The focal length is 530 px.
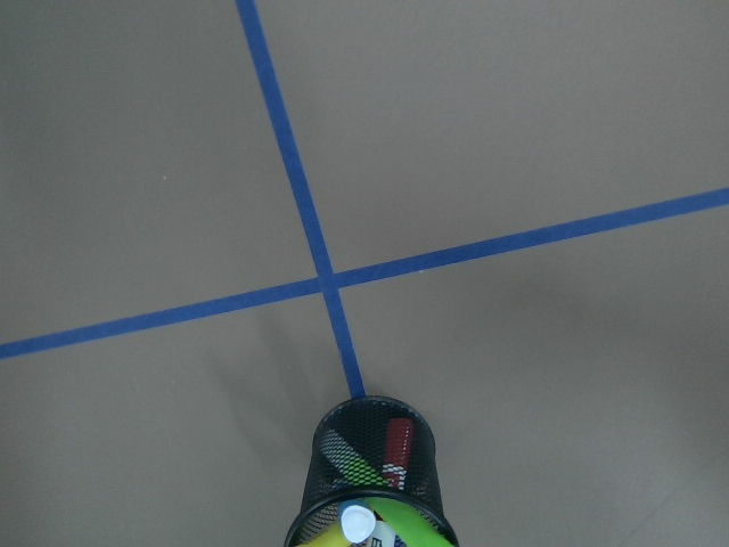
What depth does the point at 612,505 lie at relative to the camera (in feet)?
1.194

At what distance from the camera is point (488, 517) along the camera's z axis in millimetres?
370

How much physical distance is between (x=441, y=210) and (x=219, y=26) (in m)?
0.161

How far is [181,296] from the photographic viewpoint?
332 mm

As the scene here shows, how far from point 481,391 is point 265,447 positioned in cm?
15.1

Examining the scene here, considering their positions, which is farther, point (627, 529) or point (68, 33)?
point (627, 529)

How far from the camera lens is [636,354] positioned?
0.332 meters

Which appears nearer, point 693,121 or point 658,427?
point 693,121

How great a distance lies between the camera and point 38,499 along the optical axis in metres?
0.379

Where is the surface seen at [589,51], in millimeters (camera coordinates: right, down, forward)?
(122, -119, 285)

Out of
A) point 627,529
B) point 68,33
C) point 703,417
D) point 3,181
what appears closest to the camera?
point 68,33

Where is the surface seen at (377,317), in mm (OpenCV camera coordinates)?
(8, 29, 331)

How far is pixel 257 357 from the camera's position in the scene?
1.120 feet

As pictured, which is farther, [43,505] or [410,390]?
[43,505]

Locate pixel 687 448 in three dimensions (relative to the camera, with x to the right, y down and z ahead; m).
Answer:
(0.216, 0.118, 0.350)

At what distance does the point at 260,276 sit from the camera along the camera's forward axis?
0.326 m

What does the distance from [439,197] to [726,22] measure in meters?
0.177

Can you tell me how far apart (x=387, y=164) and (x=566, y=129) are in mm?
102

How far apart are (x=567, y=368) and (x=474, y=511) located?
0.123 meters

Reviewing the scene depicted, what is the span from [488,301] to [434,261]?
42 millimetres

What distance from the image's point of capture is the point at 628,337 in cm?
32.9

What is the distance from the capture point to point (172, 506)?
1.234ft

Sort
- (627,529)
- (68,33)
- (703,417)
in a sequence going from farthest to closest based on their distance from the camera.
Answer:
1. (627,529)
2. (703,417)
3. (68,33)
